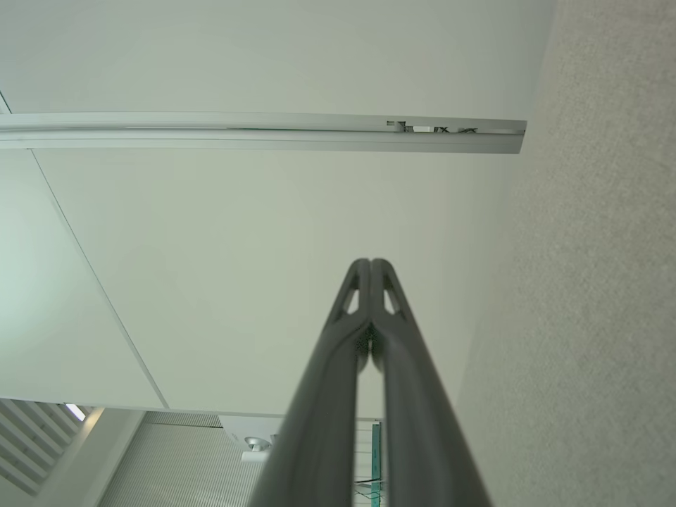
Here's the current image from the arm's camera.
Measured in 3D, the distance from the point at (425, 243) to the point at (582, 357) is 56.8 cm.
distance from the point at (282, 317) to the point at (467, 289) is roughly 50.0 cm
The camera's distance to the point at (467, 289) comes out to 83.8 cm.
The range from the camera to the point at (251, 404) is 126.0 cm.
